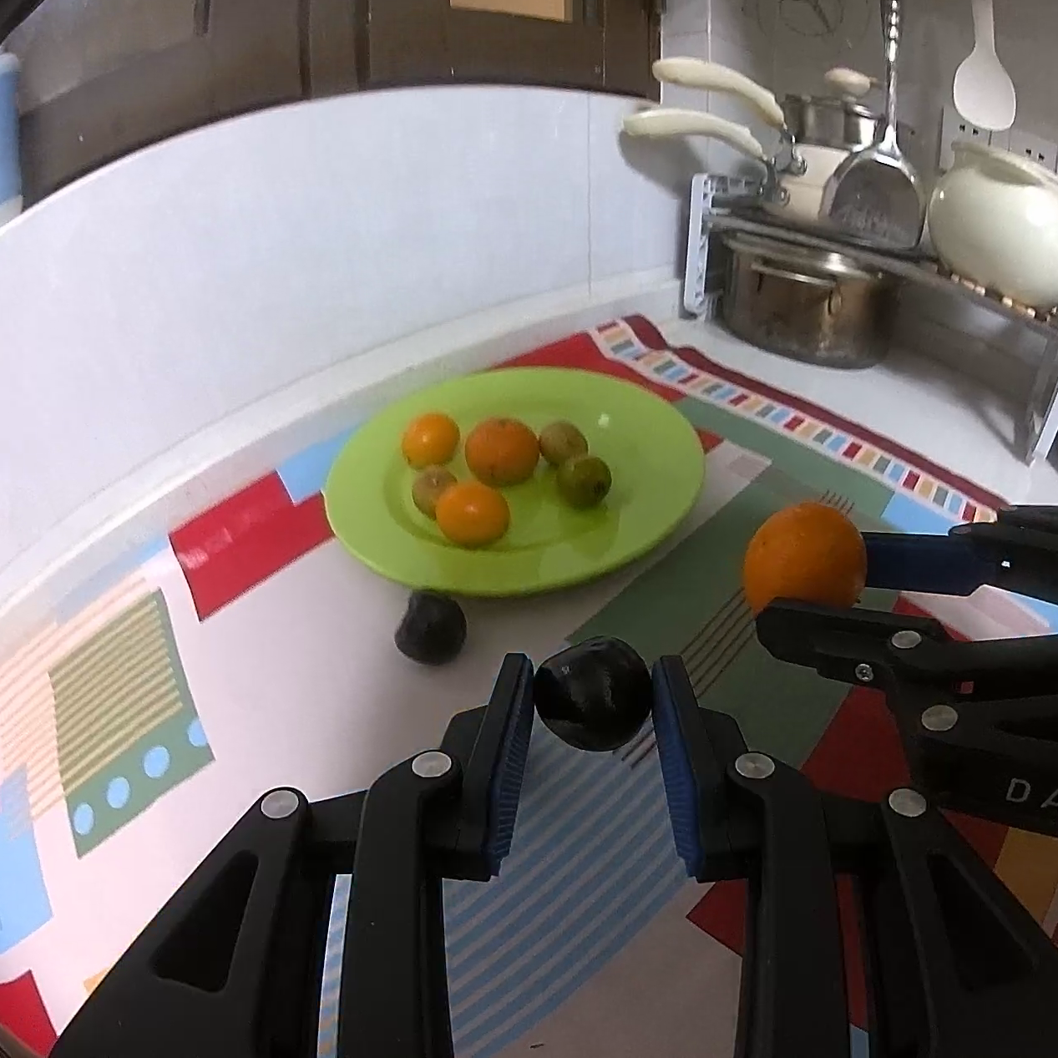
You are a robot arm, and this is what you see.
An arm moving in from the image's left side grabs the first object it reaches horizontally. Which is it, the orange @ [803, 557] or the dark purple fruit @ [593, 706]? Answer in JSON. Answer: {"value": "the dark purple fruit"}
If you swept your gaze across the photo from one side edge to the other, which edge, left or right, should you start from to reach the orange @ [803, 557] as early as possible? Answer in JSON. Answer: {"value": "right"}
